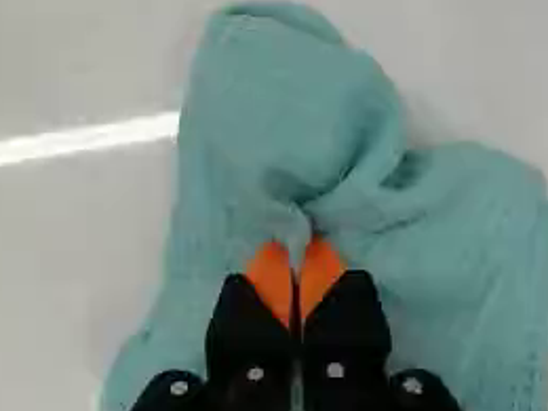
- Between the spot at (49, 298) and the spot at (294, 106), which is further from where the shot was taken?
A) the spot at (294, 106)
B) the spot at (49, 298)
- B
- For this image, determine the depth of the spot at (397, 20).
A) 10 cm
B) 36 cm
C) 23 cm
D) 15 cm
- C
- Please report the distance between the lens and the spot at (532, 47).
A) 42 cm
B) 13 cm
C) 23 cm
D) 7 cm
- C
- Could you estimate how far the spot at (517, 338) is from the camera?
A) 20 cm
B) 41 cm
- A
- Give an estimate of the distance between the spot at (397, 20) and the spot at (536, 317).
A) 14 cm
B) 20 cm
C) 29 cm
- A
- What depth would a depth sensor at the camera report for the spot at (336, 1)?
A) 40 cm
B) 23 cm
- B
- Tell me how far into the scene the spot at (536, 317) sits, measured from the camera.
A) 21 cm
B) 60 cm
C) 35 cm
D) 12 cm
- A
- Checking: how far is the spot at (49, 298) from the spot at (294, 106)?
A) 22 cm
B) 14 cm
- B
